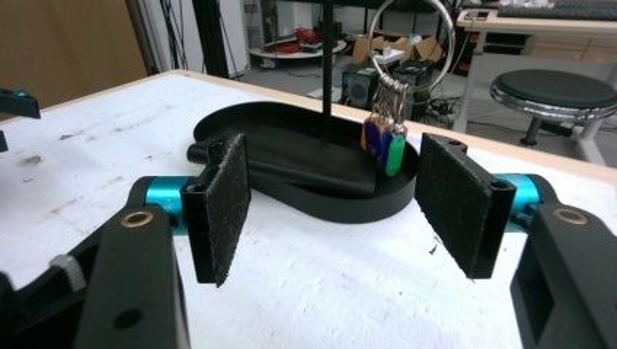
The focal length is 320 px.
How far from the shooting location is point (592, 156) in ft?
4.754

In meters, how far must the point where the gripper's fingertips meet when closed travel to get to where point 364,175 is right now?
0.200

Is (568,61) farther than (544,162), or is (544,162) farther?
(568,61)

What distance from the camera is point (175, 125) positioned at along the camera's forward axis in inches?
19.39

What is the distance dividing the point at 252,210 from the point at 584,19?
1.446 metres

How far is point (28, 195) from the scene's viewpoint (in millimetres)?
353

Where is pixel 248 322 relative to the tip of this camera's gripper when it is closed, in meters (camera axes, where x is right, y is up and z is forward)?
(-0.051, -0.098, 0.110)

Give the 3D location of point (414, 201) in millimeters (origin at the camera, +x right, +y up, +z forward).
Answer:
(109, -28, 325)

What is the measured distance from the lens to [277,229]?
29.8cm

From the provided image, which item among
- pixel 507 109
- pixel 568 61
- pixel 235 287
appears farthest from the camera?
pixel 507 109

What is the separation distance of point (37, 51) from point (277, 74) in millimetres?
1692

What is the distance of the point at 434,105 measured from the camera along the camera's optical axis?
2.032m

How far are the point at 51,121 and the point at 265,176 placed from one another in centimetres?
44.9

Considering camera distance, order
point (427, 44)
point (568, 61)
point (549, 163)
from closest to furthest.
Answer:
point (549, 163) < point (568, 61) < point (427, 44)

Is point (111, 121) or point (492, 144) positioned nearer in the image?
point (492, 144)

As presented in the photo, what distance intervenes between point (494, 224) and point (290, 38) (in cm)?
315.0

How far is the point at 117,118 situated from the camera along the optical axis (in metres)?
0.524

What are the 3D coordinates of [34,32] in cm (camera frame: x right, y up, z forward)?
(-129.9, 67.1, 149.1)

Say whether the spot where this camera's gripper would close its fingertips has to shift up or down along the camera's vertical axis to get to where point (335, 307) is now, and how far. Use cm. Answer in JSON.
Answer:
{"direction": "down", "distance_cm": 9.1}

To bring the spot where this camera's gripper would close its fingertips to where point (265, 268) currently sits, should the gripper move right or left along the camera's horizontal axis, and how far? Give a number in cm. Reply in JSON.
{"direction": "left", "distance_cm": 4.4}

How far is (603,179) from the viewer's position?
1.218 feet

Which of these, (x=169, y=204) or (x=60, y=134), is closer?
(x=169, y=204)

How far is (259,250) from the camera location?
0.907 ft

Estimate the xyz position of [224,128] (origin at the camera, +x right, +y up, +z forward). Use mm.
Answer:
(-123, 67, 468)

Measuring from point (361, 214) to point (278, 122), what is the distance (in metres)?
0.240

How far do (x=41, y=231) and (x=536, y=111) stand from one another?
108.2 cm

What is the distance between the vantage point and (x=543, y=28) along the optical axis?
1100 millimetres
